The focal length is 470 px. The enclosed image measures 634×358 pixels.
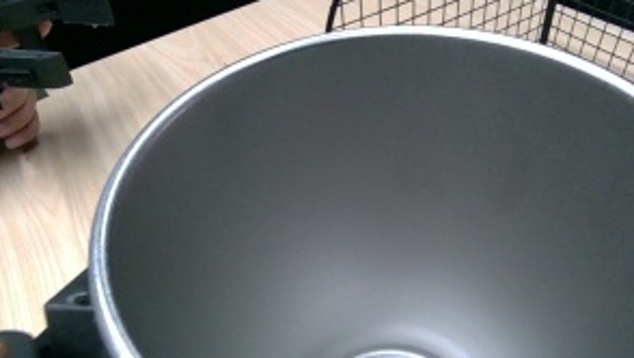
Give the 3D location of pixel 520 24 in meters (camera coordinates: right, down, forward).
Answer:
(0.207, -0.157, 0.471)

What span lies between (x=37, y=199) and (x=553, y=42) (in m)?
0.475

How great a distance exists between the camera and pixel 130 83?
0.493 meters

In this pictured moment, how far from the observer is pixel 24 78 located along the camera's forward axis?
1.052ft

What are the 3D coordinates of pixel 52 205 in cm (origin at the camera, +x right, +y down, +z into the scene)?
(-20.6, 2.1, 37.5)

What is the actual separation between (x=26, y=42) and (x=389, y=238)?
0.401m

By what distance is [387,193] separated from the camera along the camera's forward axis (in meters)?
0.102

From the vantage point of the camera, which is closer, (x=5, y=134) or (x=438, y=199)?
(x=438, y=199)

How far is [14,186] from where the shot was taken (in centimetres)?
39.8

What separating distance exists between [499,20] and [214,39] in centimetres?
30.7

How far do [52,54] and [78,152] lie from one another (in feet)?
0.405

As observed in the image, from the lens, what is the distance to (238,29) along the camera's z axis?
0.547 meters

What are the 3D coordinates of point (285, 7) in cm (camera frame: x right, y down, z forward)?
(-3.6, -20.3, 56.7)

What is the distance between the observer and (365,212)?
10.6 centimetres

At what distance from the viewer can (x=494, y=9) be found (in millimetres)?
499

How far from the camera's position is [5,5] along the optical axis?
37.0 centimetres

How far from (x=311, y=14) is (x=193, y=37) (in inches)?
5.44

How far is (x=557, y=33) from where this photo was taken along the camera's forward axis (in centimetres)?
45.0

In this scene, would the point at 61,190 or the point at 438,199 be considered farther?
the point at 61,190

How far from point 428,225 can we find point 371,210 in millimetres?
13
